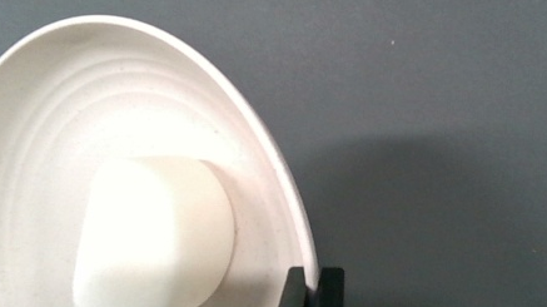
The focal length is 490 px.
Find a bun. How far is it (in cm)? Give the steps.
Pixel: (154, 243)
Edges: (80, 238), (230, 260)
Apparent span = sqrt((230 - 80)^2 + (260 - 238)^2) = 152 px
Real span ≈ 4.9 cm
Depth = focal length * real span / apparent span = 490 * 4.9 / 152 = 15.8 cm
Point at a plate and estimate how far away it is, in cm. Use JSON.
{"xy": [20, 154], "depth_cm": 20.3}
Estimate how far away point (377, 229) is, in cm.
30.5
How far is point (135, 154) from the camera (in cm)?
19.2
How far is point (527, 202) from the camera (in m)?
0.277
